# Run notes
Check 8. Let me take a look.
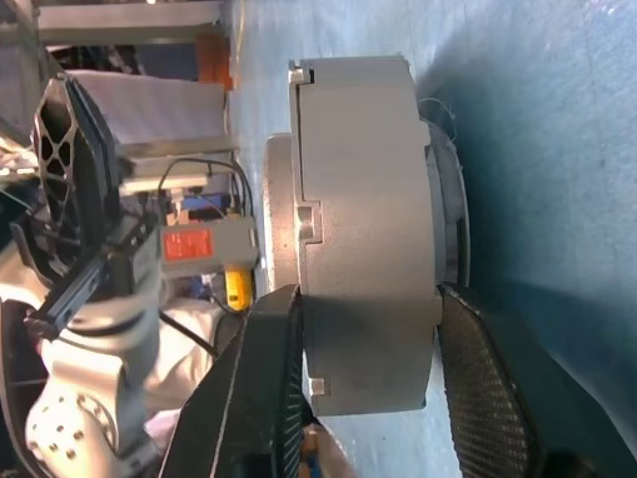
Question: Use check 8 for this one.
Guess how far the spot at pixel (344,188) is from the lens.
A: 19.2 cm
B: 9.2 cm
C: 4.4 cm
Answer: B

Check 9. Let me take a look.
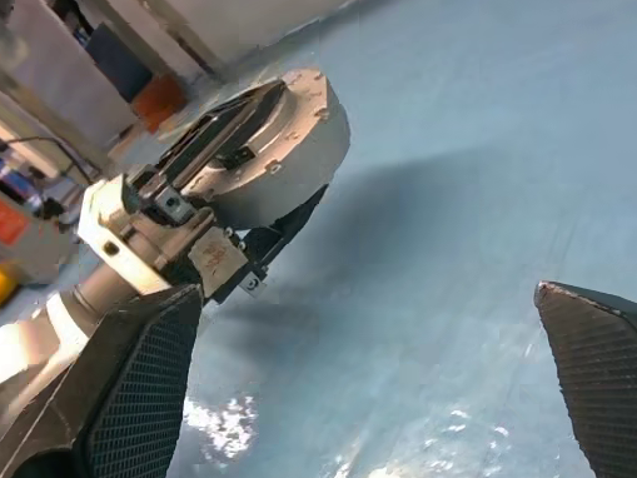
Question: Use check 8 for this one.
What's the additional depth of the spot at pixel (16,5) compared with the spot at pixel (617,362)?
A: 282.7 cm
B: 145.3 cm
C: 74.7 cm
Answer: C

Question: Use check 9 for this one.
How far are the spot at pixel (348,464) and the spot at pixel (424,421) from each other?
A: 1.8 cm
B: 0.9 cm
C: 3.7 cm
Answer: C

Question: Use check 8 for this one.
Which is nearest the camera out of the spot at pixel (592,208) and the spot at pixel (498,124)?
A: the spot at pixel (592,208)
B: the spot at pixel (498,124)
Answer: A

